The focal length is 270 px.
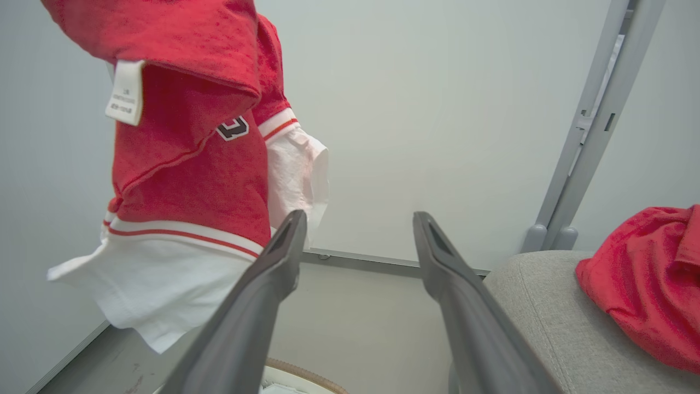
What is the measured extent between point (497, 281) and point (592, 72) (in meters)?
0.433

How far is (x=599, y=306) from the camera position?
25.6 centimetres

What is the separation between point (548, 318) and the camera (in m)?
0.291

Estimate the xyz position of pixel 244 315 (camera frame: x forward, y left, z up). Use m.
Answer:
(0.064, 0.025, -0.029)

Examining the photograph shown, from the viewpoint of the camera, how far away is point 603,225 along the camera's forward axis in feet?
1.932

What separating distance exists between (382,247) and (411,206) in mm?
152

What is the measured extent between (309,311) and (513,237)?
54.3 cm

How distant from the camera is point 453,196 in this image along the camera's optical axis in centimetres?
63.6

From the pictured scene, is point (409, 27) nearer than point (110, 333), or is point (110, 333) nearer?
point (409, 27)

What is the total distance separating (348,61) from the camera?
1.791ft

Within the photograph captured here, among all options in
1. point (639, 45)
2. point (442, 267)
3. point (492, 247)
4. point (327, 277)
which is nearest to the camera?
point (442, 267)

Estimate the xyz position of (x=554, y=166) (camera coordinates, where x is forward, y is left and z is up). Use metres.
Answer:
(0.561, -0.436, 0.064)

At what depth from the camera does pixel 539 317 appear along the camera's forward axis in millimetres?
298

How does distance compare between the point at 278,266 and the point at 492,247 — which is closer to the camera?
the point at 278,266

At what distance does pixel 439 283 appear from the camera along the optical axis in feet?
0.260

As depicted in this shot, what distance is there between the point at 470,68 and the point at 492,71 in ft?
0.140

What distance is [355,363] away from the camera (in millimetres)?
571

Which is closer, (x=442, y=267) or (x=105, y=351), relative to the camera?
(x=442, y=267)

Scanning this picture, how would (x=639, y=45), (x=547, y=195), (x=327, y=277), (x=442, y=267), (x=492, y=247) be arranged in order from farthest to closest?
(x=327, y=277) → (x=492, y=247) → (x=547, y=195) → (x=639, y=45) → (x=442, y=267)

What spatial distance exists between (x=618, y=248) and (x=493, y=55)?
1.268ft

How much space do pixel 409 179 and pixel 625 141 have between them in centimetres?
43.2

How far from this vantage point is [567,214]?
59.5 cm

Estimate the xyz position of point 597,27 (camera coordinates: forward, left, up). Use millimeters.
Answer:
(444, -433, 296)
